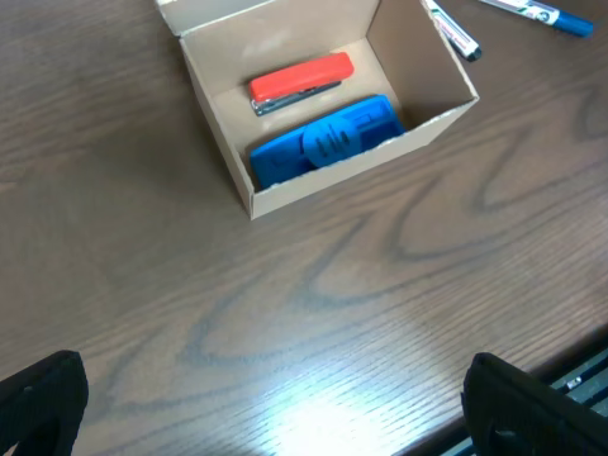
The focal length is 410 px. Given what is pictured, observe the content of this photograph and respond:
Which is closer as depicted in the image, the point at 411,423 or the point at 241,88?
the point at 411,423

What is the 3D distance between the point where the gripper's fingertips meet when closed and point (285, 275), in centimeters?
28.5

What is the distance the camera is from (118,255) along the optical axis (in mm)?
364

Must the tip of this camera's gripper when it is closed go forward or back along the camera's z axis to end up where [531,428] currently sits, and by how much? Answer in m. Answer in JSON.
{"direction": "back", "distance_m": 0.020}

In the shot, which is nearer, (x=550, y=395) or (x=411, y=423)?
(x=550, y=395)

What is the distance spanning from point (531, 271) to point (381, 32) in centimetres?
27.0

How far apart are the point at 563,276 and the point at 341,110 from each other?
0.27 metres

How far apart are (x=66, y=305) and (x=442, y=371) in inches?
13.55

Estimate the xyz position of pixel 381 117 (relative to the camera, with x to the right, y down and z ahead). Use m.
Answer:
(0.072, -0.104, 0.393)

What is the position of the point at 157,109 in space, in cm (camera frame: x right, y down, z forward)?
(-14.4, -11.6, 39.2)

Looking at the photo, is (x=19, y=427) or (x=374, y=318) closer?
(x=19, y=427)

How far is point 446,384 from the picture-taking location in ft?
1.25

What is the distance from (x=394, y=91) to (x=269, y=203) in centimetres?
18.9

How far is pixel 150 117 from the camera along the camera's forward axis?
1.280 ft

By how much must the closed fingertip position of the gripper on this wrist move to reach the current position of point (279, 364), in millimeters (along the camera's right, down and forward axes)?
(-14, 87, 270)

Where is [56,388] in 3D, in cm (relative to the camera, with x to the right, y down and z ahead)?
(-5.1, 3.3, 8.0)

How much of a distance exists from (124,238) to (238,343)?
5.59 inches

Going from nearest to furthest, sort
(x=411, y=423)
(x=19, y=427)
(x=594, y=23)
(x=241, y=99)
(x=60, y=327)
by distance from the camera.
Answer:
(x=19, y=427) < (x=60, y=327) < (x=411, y=423) < (x=241, y=99) < (x=594, y=23)

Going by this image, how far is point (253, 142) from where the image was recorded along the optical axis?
1.306ft

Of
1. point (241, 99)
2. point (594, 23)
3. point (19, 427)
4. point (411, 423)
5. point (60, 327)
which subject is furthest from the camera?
point (594, 23)

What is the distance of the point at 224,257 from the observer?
0.38m

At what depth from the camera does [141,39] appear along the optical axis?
1.322ft

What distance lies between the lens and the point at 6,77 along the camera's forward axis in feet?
1.24

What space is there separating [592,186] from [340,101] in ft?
0.87

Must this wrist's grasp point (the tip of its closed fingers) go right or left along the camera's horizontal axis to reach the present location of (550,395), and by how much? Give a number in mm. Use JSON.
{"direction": "right", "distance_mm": 51}

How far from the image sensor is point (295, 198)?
378mm

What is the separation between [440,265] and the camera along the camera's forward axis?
1.310 ft
